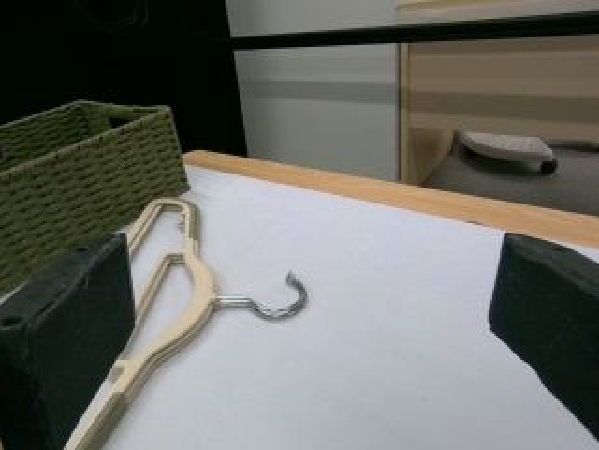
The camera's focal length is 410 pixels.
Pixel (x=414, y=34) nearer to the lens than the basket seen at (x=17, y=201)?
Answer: no
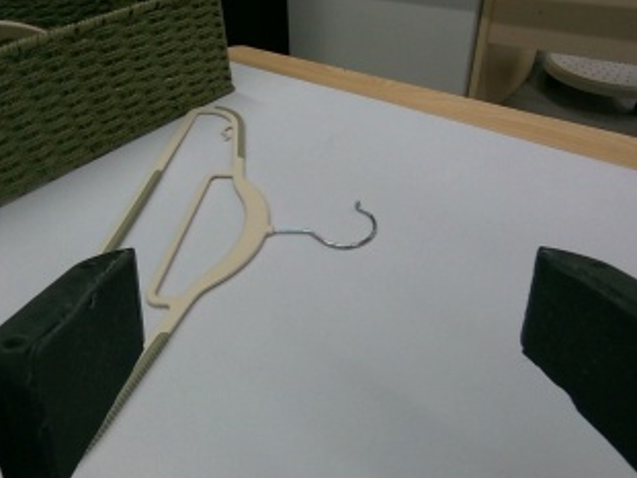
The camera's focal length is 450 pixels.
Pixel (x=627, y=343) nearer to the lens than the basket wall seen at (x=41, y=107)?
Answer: yes
